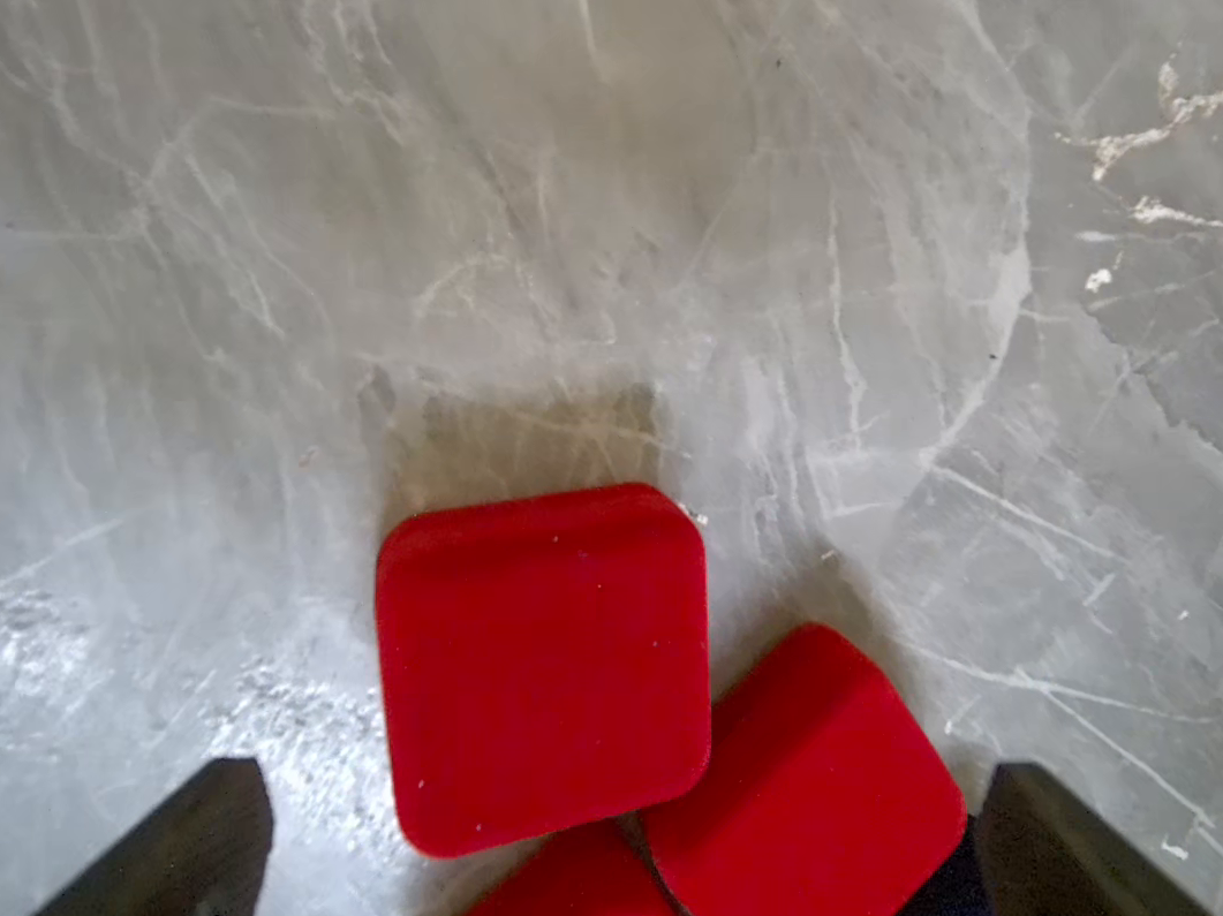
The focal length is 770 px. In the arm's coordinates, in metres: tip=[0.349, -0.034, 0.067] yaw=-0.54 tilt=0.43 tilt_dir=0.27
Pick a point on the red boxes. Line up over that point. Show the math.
Red boxes: pixel (538, 667)
Where the gripper would land: (540, 641)
Gap right in the picture ≈ -0.001 m
Gap up in the picture ≈ -0.005 m
Picture right, in the arm's axes = (cos(yaw), sin(yaw)) = (cos(-0.54), sin(-0.54)) = (0.858, -0.514)
Picture up, in the arm's axes = (-sin(yaw), cos(yaw)) = (0.514, 0.858)
Move = gap right * picture right + gap up * picture up = -0.001 * (0.858, -0.514) + (-0.005) * (0.514, 0.858) = (-0.003, -0.004) m
New position = tip + move = (0.349, -0.034) + (-0.003, -0.004) = (0.346, -0.038) m
Distance to move = sqrt((-0.003)^2 + (-0.004)^2) = 0.005 m
Lined up already (within 0.02 m)? 0.005 < 0.02, so yes
